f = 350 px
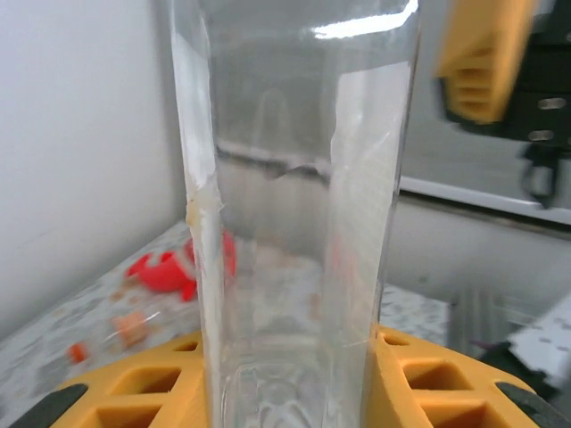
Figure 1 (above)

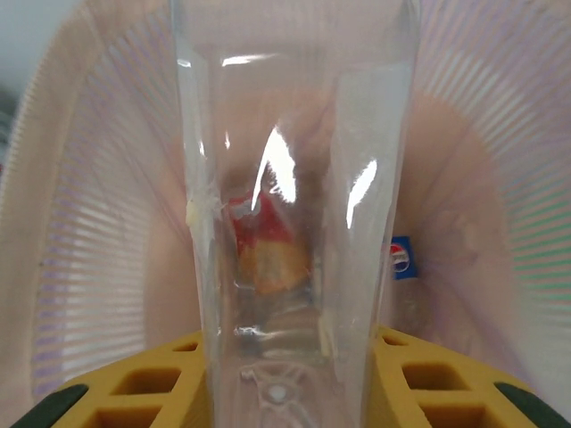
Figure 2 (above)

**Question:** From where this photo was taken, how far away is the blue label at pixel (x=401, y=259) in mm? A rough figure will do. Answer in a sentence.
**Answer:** The blue label at pixel (x=401, y=259) has a depth from the camera of 324mm.

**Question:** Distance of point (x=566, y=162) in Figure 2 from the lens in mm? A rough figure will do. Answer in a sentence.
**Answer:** Point (x=566, y=162) in Figure 2 lies at roughly 158mm from the camera.

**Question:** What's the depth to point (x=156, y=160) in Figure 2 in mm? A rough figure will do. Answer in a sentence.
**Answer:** Measured from the camera, point (x=156, y=160) in Figure 2 is 229mm away.

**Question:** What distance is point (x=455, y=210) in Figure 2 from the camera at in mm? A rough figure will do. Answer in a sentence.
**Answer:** The image puts point (x=455, y=210) in Figure 2 at a depth of 262mm.

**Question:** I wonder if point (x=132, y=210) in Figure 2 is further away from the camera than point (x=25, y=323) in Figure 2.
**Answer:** Yes.

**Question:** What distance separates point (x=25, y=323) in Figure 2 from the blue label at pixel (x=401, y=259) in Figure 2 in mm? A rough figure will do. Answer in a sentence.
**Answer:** A string stretched from point (x=25, y=323) in Figure 2 to the blue label at pixel (x=401, y=259) in Figure 2 would measure 284mm.

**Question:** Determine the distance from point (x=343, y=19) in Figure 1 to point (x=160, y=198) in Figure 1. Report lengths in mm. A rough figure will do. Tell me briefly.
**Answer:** Straight-line distance, point (x=343, y=19) in Figure 1 to point (x=160, y=198) in Figure 1: 958mm.

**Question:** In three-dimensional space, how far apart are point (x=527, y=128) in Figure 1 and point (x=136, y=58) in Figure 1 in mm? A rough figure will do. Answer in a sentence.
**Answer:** The straight-line distance between point (x=527, y=128) in Figure 1 and point (x=136, y=58) in Figure 1 is 814mm.

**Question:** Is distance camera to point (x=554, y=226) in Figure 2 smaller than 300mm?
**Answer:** Yes.

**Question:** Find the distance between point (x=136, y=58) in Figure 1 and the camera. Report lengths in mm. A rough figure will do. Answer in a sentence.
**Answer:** The range from the camera to point (x=136, y=58) in Figure 1 is 779mm.

